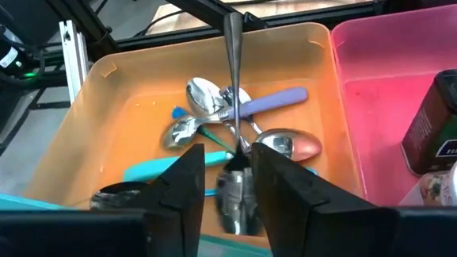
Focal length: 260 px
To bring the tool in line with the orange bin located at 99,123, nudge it left.
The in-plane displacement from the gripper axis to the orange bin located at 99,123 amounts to 0.14 metres to the left and 0.06 metres down.
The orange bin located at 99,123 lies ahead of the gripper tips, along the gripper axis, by 0.18 metres.
